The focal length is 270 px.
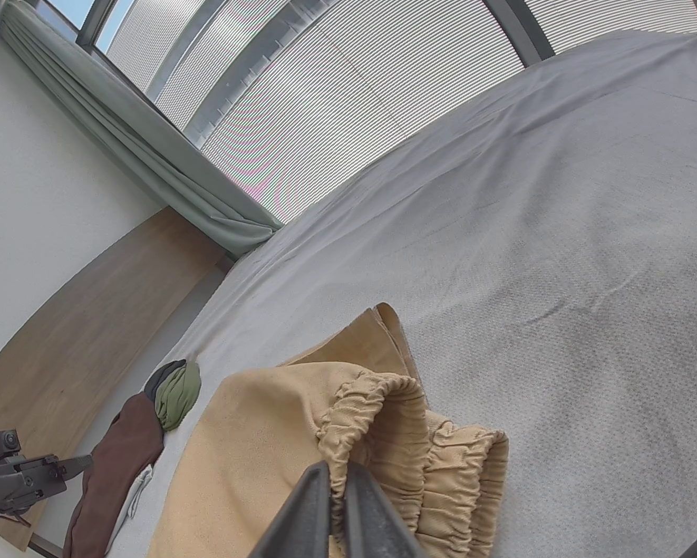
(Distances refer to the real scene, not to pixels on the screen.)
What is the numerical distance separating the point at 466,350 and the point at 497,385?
2.9cm

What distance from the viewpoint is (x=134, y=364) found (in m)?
0.781

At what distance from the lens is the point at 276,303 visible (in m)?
0.430

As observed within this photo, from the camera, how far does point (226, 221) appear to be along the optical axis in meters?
1.193

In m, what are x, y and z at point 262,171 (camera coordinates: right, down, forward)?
(-0.378, -0.490, 1.175)

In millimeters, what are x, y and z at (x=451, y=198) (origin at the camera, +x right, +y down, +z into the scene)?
(118, -95, 304)

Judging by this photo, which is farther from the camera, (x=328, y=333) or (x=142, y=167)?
(x=142, y=167)

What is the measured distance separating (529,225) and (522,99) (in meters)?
0.466

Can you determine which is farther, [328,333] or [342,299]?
[342,299]

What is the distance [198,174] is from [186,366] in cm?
99.1

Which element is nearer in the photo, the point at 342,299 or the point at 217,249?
the point at 342,299

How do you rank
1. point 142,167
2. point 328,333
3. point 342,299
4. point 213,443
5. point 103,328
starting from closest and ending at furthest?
1. point 213,443
2. point 328,333
3. point 342,299
4. point 103,328
5. point 142,167

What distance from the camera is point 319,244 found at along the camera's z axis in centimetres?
53.0

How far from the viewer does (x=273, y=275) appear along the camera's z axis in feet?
1.944

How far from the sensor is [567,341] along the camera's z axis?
10.4 cm

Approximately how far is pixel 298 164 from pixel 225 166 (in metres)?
0.346

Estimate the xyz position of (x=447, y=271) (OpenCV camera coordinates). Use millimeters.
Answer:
(76, -7, 205)

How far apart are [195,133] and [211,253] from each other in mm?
579

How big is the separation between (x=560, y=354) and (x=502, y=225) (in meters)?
0.129

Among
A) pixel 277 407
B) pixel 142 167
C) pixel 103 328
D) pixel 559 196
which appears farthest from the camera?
pixel 142 167

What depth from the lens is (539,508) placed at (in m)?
0.063

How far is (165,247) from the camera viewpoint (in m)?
1.097

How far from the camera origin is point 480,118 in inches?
20.54
